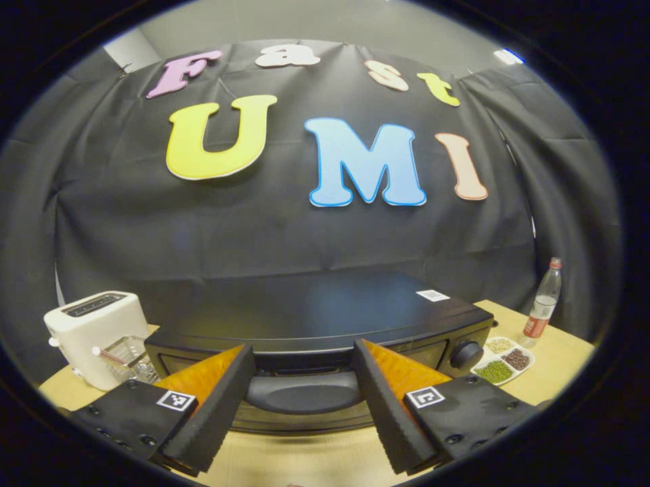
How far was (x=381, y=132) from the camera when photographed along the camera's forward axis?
615mm

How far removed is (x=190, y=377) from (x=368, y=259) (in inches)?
21.28

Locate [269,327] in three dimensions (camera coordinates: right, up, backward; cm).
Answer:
(-5.3, -9.3, -19.2)

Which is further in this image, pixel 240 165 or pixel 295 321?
pixel 240 165

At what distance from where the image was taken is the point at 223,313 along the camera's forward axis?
22.1 cm

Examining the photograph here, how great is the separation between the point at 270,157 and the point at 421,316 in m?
0.564

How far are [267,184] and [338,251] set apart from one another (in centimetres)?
28.1

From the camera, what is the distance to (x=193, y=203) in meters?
0.505

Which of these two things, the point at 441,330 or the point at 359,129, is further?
the point at 359,129

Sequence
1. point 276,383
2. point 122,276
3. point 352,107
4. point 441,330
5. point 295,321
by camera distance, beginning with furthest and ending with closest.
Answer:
point 352,107 → point 122,276 → point 295,321 → point 441,330 → point 276,383

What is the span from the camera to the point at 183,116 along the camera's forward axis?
50.2cm

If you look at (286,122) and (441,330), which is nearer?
(441,330)

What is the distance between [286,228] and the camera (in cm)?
55.8

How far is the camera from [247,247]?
0.542m

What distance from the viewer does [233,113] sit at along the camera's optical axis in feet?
1.779

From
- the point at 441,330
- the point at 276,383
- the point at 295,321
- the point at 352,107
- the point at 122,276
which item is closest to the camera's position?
the point at 276,383

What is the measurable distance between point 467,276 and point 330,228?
510mm

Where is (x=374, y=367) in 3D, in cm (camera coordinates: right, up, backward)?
(3.1, -7.9, -10.2)

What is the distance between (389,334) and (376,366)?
76 mm

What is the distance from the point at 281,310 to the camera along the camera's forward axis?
0.779 feet

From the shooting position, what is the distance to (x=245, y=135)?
1.757ft

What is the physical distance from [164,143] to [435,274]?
3.211ft

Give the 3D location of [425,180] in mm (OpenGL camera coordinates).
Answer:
(330, 230, -622)
